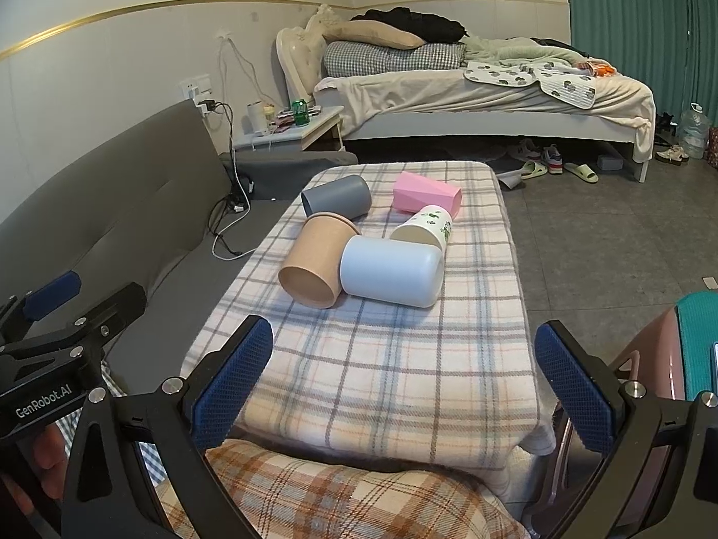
A bar sliding in from the left side of the image would reach which one last, the brown paper cup located at (316, 260) or the pink cup located at (429, 192)?
the pink cup

If the true camera distance of the pale blue cup located at (390, 271) were mistakenly recorded as the distance of the pink cup located at (429, 192), would the recorded value for the pink cup located at (429, 192) be too high or too low?
too low

